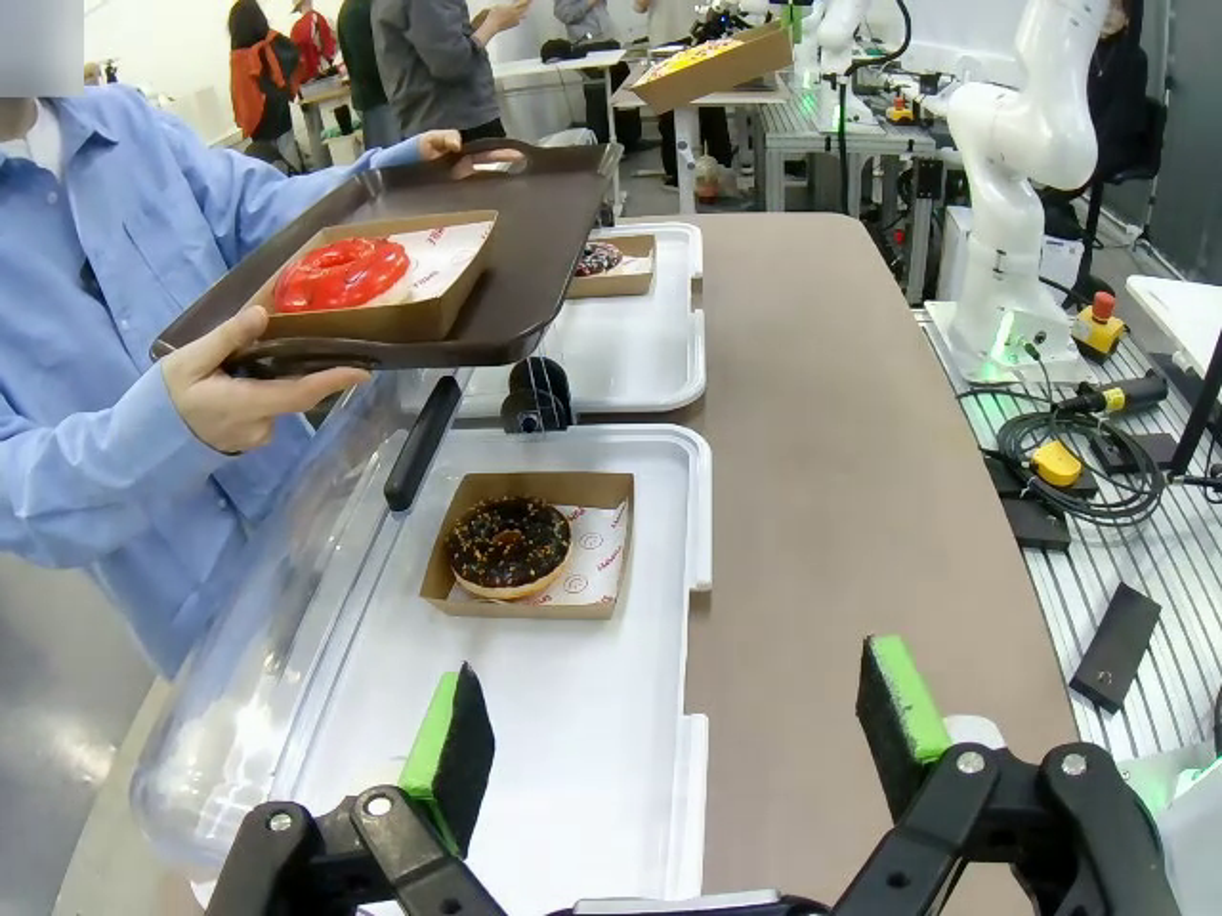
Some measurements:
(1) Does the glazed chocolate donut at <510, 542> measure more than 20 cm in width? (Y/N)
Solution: N
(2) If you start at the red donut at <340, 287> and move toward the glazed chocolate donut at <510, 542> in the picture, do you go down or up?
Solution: down
